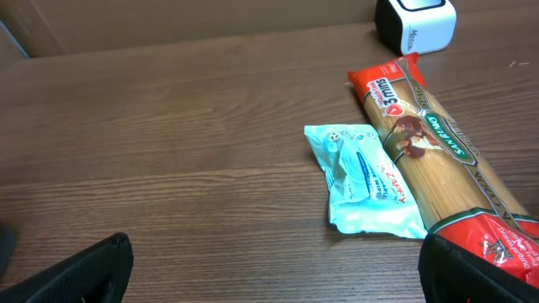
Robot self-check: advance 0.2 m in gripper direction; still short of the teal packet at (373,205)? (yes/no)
No
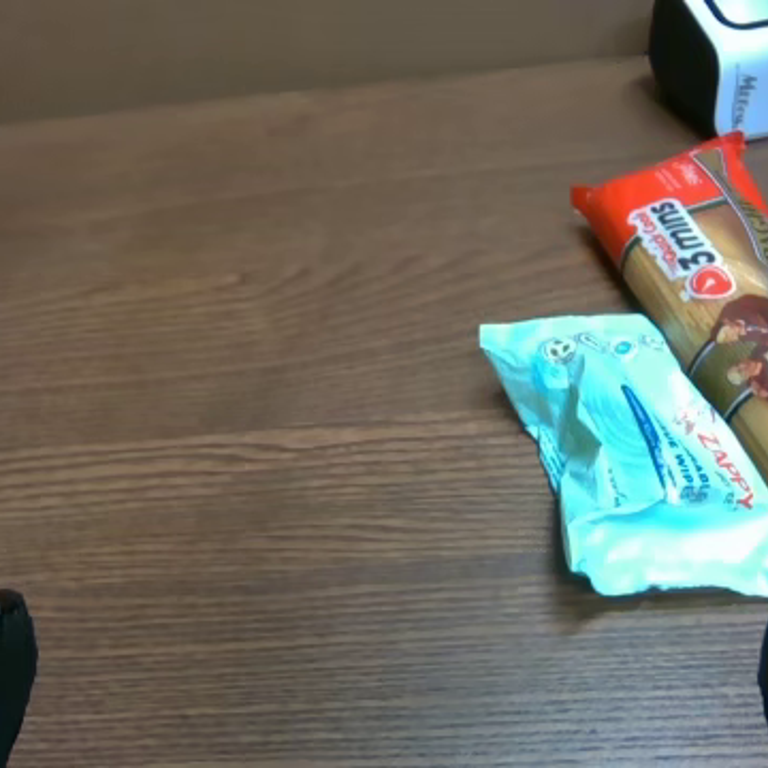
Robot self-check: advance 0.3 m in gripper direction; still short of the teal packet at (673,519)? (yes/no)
No
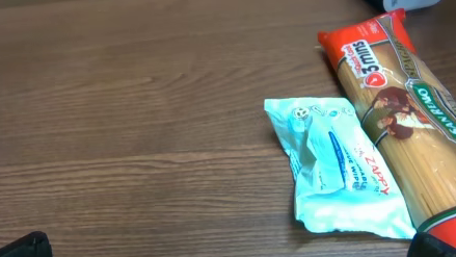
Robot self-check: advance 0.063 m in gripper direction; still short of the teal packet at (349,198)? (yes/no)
Yes
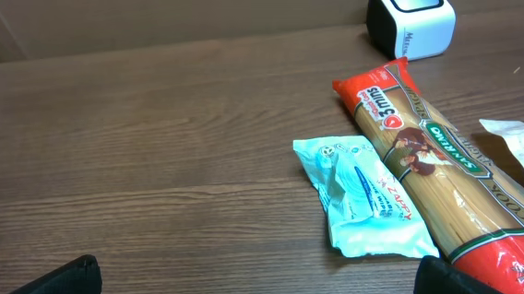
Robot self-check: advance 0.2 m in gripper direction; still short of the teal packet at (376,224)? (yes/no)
No
